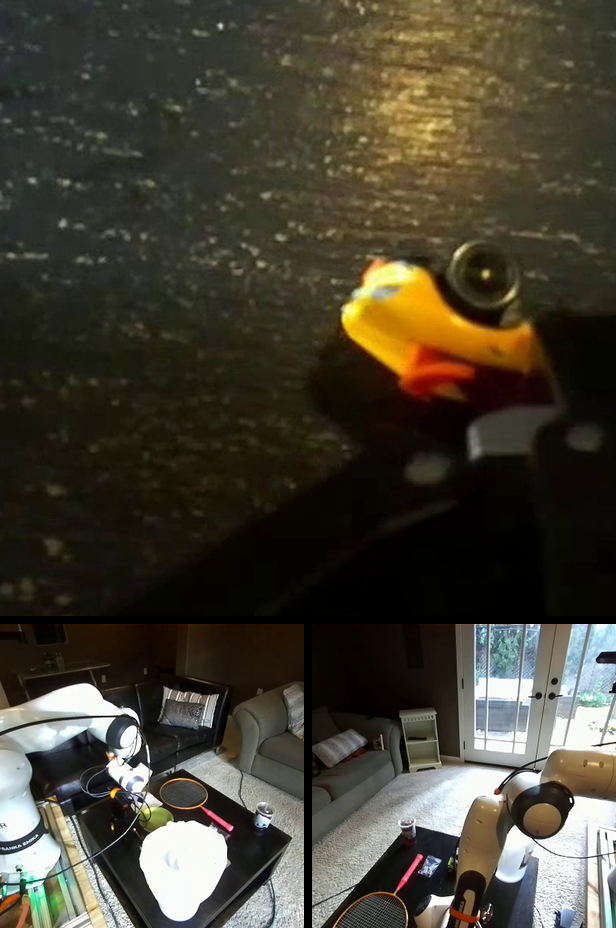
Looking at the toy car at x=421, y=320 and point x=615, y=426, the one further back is the toy car at x=421, y=320.
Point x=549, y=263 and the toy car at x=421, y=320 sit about 3 cm from each other.
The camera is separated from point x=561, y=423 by 13 cm.
